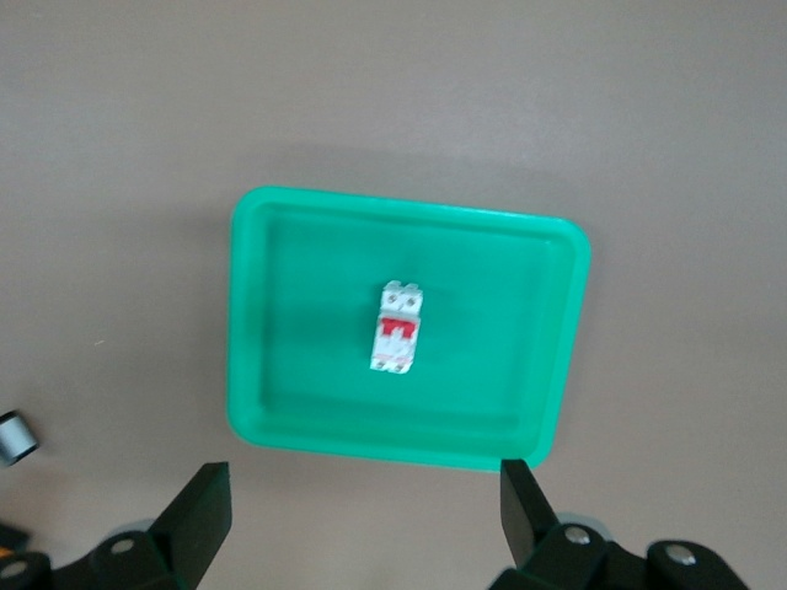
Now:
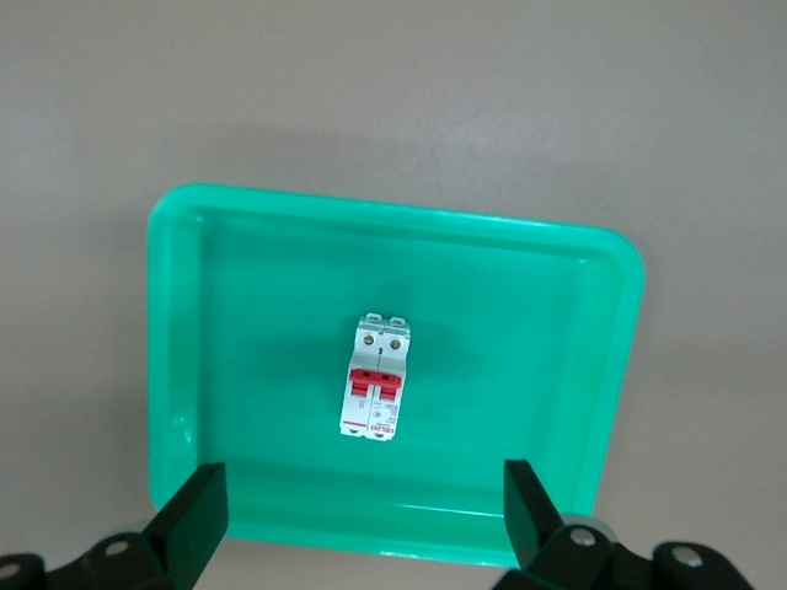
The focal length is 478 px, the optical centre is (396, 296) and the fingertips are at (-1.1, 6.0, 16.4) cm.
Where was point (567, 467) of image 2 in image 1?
[536, 398]
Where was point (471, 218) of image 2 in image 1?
[466, 210]
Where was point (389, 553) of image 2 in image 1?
[406, 461]
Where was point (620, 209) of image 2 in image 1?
[575, 204]
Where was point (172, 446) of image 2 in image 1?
[245, 383]
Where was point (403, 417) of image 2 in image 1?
[416, 358]
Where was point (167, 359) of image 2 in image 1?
[243, 314]
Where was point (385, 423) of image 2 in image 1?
[404, 356]
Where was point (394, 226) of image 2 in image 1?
[410, 217]
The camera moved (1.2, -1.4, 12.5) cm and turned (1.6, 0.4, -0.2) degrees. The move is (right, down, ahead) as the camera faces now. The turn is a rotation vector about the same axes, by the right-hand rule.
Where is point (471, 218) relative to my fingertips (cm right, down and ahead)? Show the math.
Same point in image 1: (466, 210)
Lens distortion: small
Corrected for the turn = (466, 210) rotated by (-1.6, -0.4, 0.2) degrees = (463, 224)
Shift in x = 463 − 471 = -8 px, too small to triangulate
Depth ≈ 31.4 cm
Right of the camera = (x − centre x) × depth ÷ focal length = (471 − 396) × 31.4 ÷ 478 = 4.9 cm
Down from the camera = (y − centre y) × depth ÷ focal length = (218 − 296) × 31.4 ÷ 478 = -5.1 cm
Offset = (right, down, depth) − fingertips = (4.9, -5.1, 31.4) − (-1.1, 6.0, 16.4) = (6.0, -11.1, 15.0) cm
Between the fingers? no
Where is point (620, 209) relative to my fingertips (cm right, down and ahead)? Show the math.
Same point in image 1: (575, 204)
Lens distortion: small
Corrected for the turn = (575, 204) rotated by (-1.6, -0.4, 0.2) degrees = (571, 219)
Shift in x = 571 − 620 = -49 px
Pixels from centre = 571 − 396 = 175 px
Depth = (focal length × move right − pixels from centre × move ahead) ÷ shift = (478 × 1.2 − 175 × 12.5) ÷ (-49) = (573.6 − 2187.5) ÷ (-49) = -1613.9 ÷ (-49) = 32.9 cm
Right of the camera ≈ 15.6 cm
Down from the camera ≈ -6.1 cm
Offset = (right, down, depth) − fingertips = (15.6, -6.1, 32.9) − (-1.1, 6.0, 16.4) = (16.7, -12.1, 16.5) cm
Between the fingers? no
